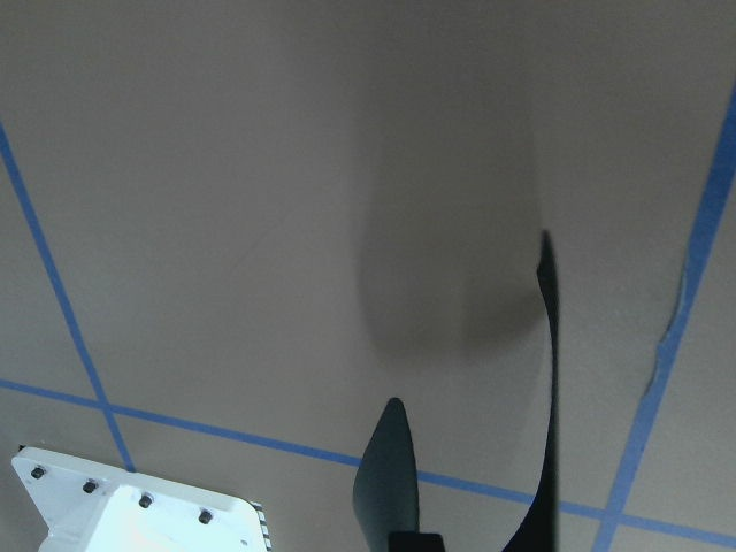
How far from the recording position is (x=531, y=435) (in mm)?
314

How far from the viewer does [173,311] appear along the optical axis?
1.129 feet

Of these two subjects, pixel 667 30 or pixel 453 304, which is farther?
pixel 453 304

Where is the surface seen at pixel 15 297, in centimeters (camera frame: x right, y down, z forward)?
(-25.4, 1.7, 38.1)

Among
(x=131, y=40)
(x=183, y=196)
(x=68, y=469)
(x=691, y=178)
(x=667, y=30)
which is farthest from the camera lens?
(x=68, y=469)

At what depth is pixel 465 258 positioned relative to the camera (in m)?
0.264

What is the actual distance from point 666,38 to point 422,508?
0.324m

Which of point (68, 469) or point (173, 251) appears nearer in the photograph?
point (173, 251)

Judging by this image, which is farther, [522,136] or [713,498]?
[713,498]

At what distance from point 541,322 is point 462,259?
2.07 inches

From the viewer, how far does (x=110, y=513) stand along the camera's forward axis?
1.483ft

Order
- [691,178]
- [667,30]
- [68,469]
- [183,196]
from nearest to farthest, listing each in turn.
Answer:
[667,30] → [691,178] → [183,196] → [68,469]

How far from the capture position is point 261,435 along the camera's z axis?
15.15 inches

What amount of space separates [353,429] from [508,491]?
0.355 feet

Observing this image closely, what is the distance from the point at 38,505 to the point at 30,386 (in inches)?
6.32

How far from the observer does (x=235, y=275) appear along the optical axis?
312 millimetres

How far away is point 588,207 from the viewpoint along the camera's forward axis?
0.765 ft

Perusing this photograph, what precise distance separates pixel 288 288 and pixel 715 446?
0.247 metres

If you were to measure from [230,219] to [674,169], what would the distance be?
21.5 cm

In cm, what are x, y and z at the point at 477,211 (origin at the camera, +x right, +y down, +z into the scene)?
(5.1, -3.0, 24.9)

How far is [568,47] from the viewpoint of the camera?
20.4 cm

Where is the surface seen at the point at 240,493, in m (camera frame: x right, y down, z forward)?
(-0.104, 0.179, 0.432)

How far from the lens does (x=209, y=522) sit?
0.443 m
